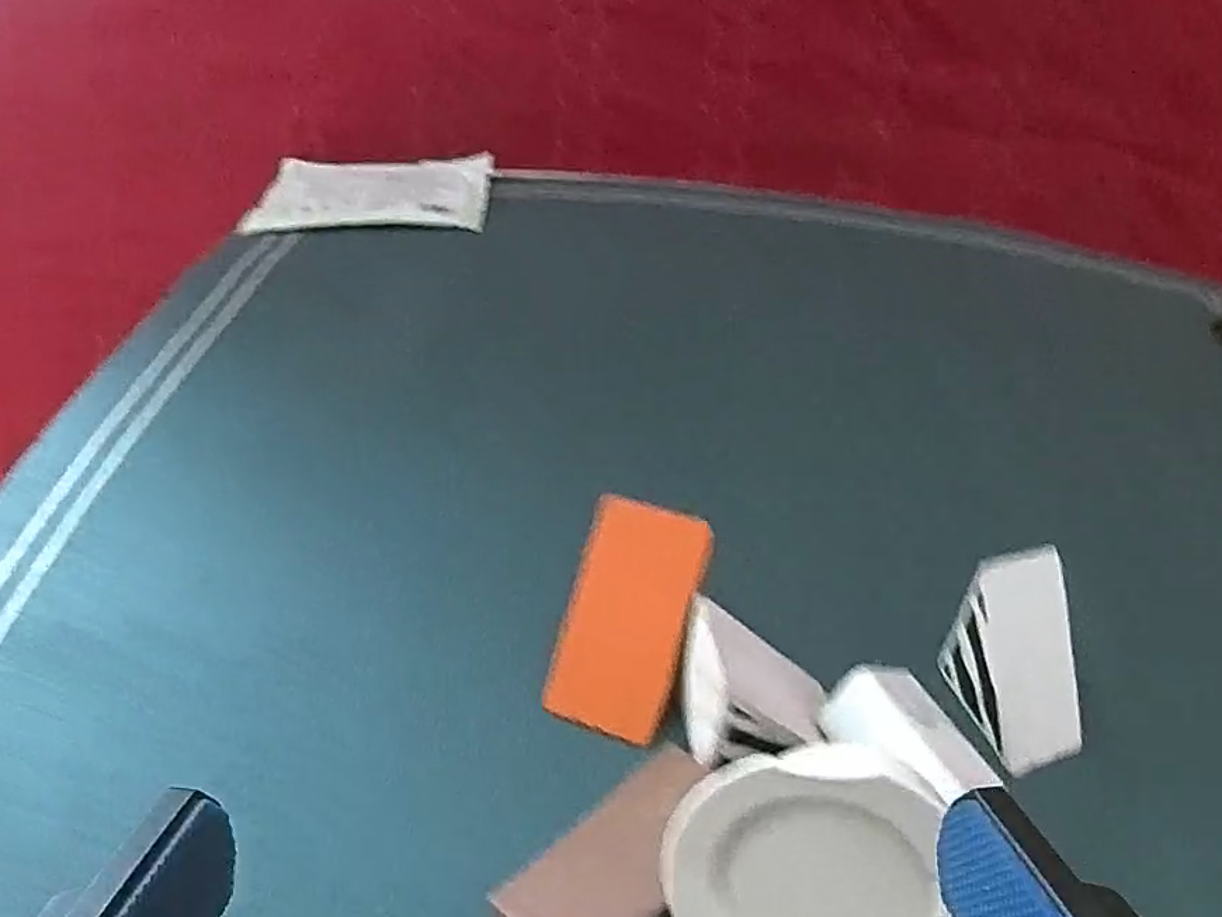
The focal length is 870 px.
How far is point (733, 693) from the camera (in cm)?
18.4
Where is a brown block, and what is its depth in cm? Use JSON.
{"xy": [583, 896], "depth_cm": 17.2}
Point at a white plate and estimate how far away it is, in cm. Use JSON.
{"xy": [801, 865], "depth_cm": 15.9}
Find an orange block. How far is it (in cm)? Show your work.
Position in the image: (645, 561)
Edge pixels: (596, 729), (658, 507)
Span in pixels = sqrt((658 - 596)^2 + (729 - 507)^2) = 230 px
True span: about 6.0 cm
Distance from the camera = focal length * true span / span in pixels = 870 * 6.0 / 230 = 22.7 cm
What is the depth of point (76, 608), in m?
0.241
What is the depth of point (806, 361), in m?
0.376
